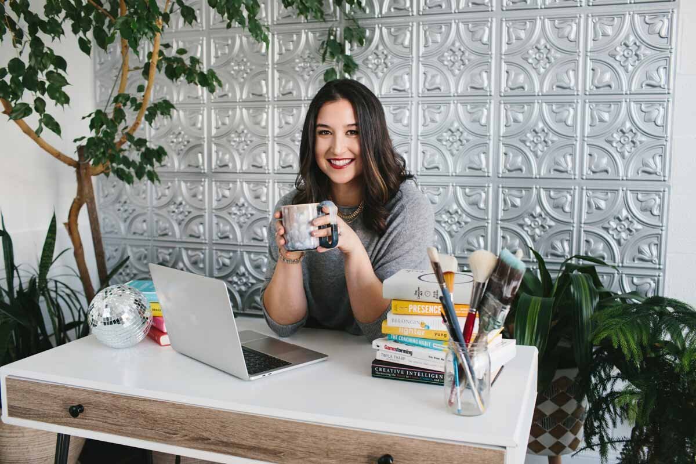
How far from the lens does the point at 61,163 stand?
10.4ft

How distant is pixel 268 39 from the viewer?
2.52 meters

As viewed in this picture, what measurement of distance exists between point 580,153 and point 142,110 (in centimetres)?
194

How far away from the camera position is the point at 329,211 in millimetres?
1355

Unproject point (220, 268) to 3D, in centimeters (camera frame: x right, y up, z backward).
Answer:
(-68, -20, -322)

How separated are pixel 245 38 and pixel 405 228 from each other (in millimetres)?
1725

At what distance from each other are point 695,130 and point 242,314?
2282 millimetres

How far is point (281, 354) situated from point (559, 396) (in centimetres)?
127

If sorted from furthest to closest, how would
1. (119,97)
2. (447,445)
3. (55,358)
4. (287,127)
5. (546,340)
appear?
(287,127)
(119,97)
(546,340)
(55,358)
(447,445)

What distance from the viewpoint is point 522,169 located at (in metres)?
2.68

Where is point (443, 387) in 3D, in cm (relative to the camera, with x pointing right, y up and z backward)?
(19, -32, -122)

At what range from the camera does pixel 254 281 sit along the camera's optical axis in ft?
10.4

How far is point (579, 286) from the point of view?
2.21m

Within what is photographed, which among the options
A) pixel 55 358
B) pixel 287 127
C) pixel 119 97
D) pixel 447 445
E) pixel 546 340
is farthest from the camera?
pixel 287 127

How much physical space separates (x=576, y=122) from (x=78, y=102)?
2545 millimetres

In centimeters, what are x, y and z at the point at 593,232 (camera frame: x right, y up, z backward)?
(107, 0, -262)

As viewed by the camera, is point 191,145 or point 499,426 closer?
point 499,426

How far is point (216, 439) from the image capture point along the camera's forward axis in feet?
3.99

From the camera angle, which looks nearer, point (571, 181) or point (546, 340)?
point (546, 340)

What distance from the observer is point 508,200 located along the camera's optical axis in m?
2.71

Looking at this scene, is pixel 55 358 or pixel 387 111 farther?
pixel 387 111

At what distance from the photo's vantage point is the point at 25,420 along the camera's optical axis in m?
1.43

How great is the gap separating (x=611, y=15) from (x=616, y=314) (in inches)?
51.7
